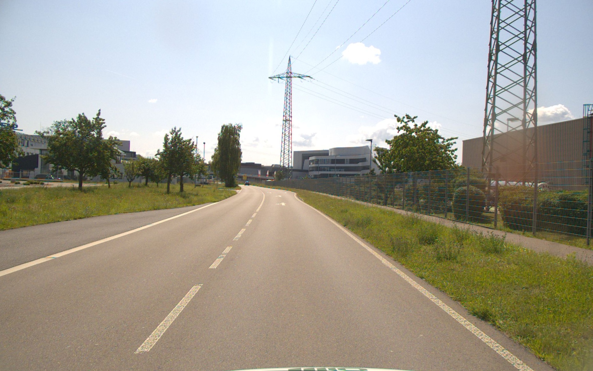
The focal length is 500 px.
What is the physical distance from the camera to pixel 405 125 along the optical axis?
3248 cm

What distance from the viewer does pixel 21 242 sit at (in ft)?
41.2

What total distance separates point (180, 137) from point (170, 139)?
36.1 inches

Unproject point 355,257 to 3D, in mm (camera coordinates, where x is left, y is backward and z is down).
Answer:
(-1139, -10402, 1495)

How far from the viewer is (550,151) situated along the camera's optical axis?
207 ft

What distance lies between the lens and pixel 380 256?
10.7 m

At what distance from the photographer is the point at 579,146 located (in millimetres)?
57965

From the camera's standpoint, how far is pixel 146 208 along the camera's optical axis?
27.3m

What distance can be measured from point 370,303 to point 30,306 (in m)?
4.22

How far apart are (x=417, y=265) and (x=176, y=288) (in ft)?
14.6

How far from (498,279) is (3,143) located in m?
25.9

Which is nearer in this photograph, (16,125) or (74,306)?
(74,306)

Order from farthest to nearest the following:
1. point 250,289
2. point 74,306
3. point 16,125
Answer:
point 16,125, point 250,289, point 74,306

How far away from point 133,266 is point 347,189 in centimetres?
4332

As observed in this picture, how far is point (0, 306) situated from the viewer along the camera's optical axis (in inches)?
237

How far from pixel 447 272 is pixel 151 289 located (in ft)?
15.4

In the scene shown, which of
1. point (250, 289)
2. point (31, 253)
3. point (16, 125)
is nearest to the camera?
point (250, 289)

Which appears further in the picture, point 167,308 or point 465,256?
point 465,256

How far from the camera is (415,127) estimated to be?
37540 mm

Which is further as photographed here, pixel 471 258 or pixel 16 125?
pixel 16 125

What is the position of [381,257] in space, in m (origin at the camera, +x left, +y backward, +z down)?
(-1.66, -10.32, 1.49)

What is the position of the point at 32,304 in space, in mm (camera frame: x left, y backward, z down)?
(3406, -6314, 1469)

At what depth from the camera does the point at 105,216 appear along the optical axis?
70.9 ft
